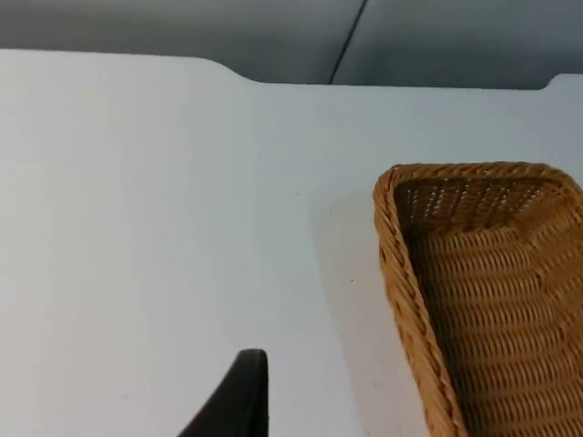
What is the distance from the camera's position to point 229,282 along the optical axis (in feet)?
1.337

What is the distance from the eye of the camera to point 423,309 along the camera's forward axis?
366 millimetres

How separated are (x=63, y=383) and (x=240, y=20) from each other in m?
0.365

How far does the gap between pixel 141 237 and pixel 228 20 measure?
0.247 meters

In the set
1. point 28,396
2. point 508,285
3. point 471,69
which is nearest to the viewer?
point 28,396

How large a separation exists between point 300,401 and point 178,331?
0.307 ft

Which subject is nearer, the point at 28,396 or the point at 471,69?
the point at 28,396

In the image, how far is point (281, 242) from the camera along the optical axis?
0.438m

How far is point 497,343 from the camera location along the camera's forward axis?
433mm

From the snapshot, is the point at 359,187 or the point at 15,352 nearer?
the point at 15,352

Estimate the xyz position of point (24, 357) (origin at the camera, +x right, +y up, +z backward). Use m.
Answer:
(-0.166, -0.079, -0.345)

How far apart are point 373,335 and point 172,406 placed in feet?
0.500

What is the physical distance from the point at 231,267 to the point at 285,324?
0.059 meters

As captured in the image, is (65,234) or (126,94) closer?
(65,234)

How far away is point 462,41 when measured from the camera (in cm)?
61.7

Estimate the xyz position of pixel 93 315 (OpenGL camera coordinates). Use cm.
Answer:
(-13.3, -5.7, -37.0)

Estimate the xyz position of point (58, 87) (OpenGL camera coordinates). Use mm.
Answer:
(-195, 116, -466)

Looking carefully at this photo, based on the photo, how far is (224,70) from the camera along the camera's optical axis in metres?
0.525

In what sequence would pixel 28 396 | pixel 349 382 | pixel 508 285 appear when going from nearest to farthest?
pixel 28 396, pixel 349 382, pixel 508 285

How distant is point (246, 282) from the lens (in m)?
0.411

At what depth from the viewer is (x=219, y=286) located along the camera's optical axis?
0.404 metres

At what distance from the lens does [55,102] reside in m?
0.456

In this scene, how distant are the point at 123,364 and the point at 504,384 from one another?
271 millimetres
